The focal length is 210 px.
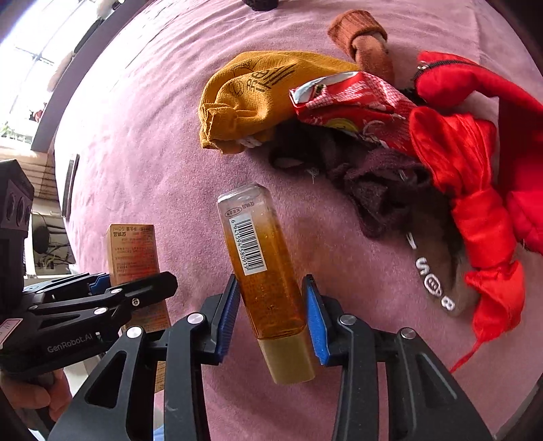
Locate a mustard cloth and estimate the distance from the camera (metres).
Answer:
(258, 92), 0.111 metres

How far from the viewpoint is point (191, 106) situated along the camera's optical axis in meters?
0.184

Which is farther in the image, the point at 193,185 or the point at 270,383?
the point at 193,185

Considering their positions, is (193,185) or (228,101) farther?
(193,185)

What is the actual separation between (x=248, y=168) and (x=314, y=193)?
0.179ft

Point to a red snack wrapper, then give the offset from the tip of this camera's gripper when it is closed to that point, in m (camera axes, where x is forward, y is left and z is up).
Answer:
(346, 105), offset (-0.035, -0.041, 0.103)

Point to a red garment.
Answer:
[468, 153]

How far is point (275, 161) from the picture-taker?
0.467ft

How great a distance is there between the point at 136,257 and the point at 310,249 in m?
0.124

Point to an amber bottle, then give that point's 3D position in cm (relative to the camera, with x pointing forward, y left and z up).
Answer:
(258, 244), at (11.1, 0.6, -0.9)

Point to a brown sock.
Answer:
(367, 41)

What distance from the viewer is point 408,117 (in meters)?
0.090

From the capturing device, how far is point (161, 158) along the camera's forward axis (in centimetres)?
19.2

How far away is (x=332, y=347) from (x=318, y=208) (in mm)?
89

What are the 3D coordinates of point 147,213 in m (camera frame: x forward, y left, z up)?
(0.193, 0.131, 0.015)

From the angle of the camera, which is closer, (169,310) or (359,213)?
(359,213)

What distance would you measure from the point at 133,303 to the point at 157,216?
0.104 metres

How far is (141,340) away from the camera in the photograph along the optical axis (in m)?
0.060

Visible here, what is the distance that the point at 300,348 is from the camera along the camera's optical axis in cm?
10.3

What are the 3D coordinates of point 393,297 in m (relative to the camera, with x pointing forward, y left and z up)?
(0.111, -0.079, -0.044)

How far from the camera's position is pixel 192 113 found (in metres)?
0.182

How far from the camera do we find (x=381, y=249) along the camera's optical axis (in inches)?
4.58
